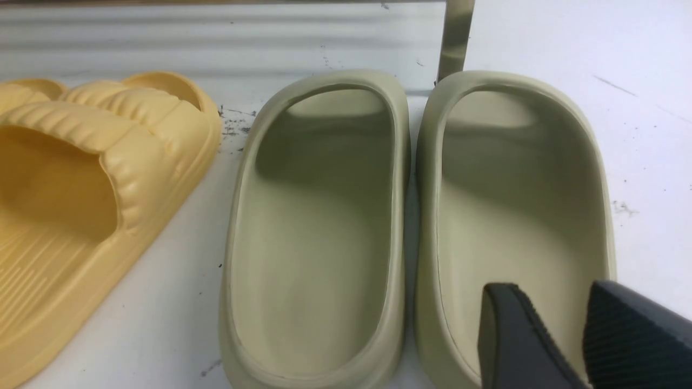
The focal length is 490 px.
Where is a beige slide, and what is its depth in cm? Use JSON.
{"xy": [514, 188], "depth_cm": 32.2}
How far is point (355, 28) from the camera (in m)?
0.49
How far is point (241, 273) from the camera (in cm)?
26.2
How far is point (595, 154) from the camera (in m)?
0.29
